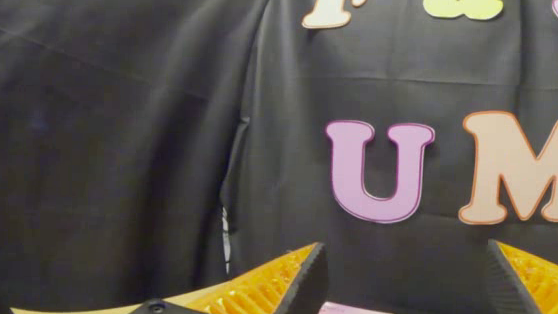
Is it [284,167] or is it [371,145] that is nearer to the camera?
[371,145]

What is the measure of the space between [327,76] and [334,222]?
520 millimetres

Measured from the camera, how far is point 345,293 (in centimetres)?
93.7

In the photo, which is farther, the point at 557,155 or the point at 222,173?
the point at 222,173

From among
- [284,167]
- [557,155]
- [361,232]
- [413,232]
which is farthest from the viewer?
[284,167]

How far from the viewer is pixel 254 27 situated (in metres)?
1.16

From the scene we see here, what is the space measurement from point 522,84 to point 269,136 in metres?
0.81

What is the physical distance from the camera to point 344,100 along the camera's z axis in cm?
97.0

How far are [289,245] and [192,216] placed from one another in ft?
1.09

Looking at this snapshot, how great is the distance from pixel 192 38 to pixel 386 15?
0.63 m

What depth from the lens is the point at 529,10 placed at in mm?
648

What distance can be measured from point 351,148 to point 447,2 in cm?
60.1

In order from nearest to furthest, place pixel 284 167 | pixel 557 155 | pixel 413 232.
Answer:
pixel 557 155 → pixel 413 232 → pixel 284 167

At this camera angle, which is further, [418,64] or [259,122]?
[259,122]

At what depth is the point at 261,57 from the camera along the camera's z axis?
1.15 m

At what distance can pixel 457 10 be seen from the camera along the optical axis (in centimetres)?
77.7

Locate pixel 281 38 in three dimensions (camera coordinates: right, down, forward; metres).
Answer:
(-0.016, -0.476, 1.121)

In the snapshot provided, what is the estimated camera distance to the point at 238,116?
1.17 metres

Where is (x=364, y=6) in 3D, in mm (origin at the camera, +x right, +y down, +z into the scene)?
(251, -576, 968)

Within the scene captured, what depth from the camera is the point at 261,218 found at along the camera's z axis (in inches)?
42.80

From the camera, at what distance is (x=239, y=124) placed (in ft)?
3.83

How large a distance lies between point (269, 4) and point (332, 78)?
1.607ft

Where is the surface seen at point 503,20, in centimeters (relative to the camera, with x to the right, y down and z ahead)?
(60.7, -45.3, 69.3)
